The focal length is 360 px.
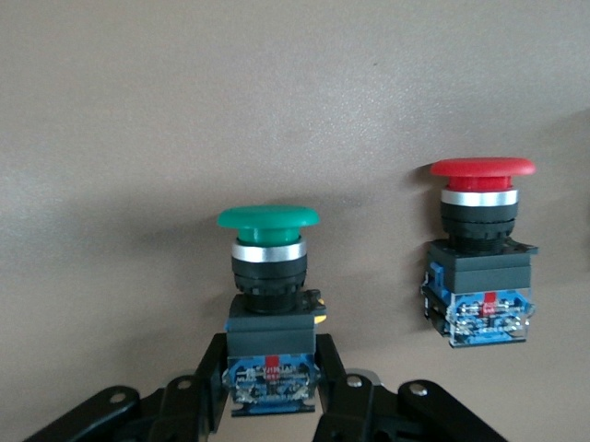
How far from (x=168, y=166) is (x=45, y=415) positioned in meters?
0.13

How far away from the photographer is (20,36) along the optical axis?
0.474 feet

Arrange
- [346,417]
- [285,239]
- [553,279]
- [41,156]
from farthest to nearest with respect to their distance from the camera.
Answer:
[553,279], [41,156], [285,239], [346,417]

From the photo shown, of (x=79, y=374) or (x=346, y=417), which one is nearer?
(x=346, y=417)

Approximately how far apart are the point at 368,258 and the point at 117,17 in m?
0.15

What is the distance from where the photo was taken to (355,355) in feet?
0.57

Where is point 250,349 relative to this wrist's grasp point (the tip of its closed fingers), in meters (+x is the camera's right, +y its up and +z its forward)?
(-0.006, 0.013, -0.033)

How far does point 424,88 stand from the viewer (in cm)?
15.6

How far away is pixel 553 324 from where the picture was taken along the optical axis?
177 mm

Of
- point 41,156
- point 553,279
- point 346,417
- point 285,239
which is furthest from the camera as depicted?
point 553,279

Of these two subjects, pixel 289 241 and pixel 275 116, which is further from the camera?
pixel 275 116

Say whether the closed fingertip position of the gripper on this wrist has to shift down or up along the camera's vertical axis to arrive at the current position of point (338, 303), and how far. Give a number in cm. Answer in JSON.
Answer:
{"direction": "up", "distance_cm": 2.2}

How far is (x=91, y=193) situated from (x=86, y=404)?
0.09 meters

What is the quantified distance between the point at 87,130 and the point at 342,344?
0.493 feet

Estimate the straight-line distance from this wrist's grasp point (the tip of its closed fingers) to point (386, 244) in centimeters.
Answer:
7.2

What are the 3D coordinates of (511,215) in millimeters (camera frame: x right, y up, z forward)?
(85, 3, 140)

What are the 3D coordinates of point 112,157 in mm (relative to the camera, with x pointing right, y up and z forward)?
(-80, 28, 154)

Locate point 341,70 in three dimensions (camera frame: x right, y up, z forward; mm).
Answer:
(19, 66, 153)

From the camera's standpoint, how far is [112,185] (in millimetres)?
155

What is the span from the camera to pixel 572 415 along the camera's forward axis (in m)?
0.18

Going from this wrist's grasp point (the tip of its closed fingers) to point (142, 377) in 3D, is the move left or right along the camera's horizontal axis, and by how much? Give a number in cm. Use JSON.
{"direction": "left", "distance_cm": 6.3}

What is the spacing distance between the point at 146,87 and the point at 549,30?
0.582 feet

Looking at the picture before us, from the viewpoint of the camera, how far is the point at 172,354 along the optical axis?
6.61 inches

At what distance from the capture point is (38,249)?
157 millimetres

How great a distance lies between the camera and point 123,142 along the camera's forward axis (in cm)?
15.3

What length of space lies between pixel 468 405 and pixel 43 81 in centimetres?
24.9

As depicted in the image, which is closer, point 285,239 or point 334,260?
point 285,239
